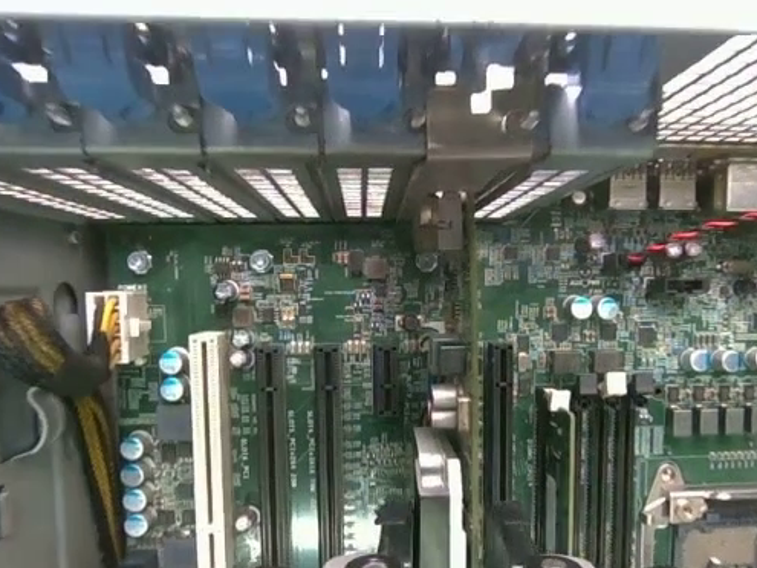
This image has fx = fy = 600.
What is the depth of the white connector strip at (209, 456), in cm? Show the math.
Actual span ≈ 1.3 cm
Edge pixels: (193, 457), (231, 456)
Apparent span = √((231 - 193)² + (457 - 456)²) = 38 px
Distance = focal length × actual span / apparent span = 600 × 1.3 / 38 = 20.5 cm
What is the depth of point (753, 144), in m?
0.19
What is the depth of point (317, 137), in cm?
10.7
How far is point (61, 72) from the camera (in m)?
0.09
